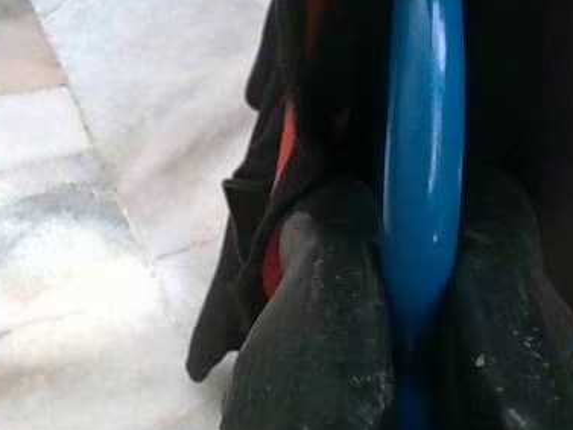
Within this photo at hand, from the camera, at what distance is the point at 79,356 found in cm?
75.0

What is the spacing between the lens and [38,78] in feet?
2.942

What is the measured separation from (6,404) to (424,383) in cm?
75.5

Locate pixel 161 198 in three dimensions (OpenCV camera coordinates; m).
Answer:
(-0.165, -0.022, 0.840)

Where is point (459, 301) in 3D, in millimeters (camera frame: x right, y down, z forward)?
(19, 9, 65)

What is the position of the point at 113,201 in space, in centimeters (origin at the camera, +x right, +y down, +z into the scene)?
(-22.7, -1.8, 83.2)

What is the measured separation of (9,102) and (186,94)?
0.786 ft

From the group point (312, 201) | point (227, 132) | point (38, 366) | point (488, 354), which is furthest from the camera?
point (227, 132)

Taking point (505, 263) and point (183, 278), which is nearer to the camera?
point (505, 263)

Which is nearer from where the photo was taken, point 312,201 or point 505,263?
point 505,263

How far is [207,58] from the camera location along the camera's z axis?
93.6cm

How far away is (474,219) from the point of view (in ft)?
0.242

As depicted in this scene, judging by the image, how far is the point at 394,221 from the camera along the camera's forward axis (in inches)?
2.71

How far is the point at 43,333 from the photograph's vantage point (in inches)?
29.77

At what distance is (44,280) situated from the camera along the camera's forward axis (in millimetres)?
782

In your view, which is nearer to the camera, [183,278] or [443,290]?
[443,290]

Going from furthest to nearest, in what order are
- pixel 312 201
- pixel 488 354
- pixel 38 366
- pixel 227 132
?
pixel 227 132 → pixel 38 366 → pixel 312 201 → pixel 488 354

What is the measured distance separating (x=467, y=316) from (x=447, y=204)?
1.3cm

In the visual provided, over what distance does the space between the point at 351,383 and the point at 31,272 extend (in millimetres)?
796

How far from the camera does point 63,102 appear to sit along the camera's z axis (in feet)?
2.904

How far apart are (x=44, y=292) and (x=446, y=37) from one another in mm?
782

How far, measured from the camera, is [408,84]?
68 mm
